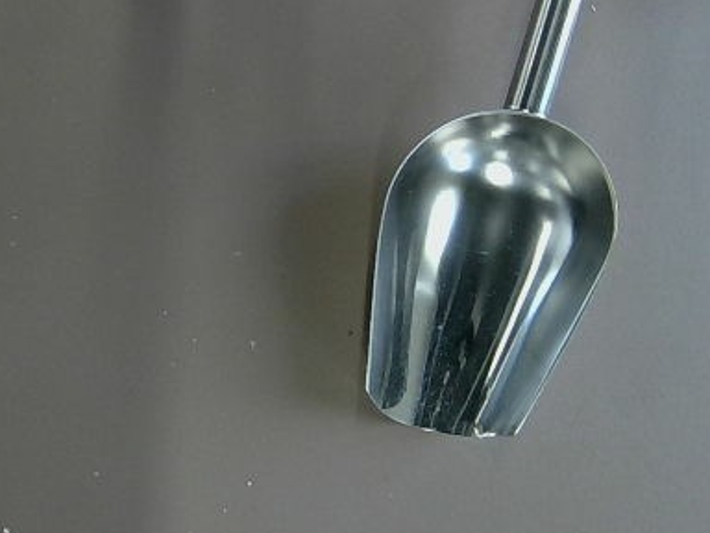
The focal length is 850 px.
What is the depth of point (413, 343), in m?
0.378
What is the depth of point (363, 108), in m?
0.400
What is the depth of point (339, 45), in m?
0.402
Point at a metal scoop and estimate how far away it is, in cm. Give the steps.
Location: (496, 224)
Edges: (436, 132), (614, 203)
Size in the image = sqrt((614 - 436)^2 + (203 - 132)^2) = 192 px
Physical size ≈ 7.9 cm
Distance = focal length * physical size / size in the image = 850 * 7.9 / 192 = 35.0 cm
